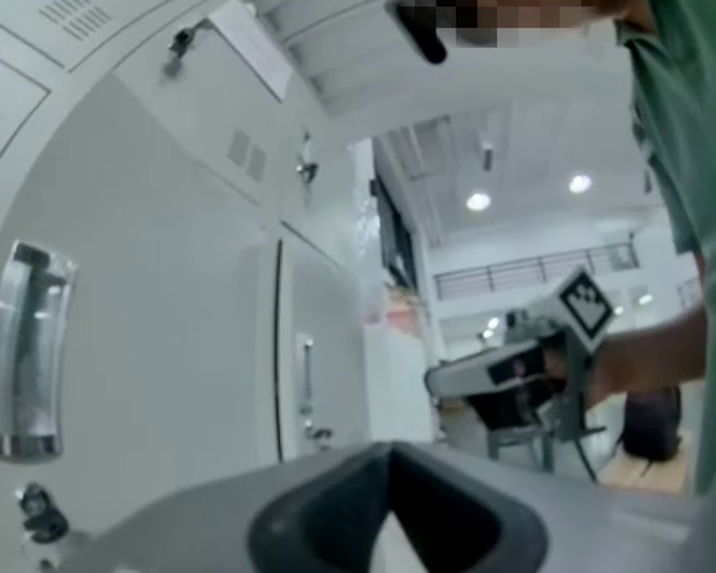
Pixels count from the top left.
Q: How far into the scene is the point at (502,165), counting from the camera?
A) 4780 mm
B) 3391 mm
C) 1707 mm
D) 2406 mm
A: A
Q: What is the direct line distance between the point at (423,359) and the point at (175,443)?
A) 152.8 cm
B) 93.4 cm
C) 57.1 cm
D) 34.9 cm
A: B
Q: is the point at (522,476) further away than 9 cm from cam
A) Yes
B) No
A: B
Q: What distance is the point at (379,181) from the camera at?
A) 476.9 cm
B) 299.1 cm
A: A
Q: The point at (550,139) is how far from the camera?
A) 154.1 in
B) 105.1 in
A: A
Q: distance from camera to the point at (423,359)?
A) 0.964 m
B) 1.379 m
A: A
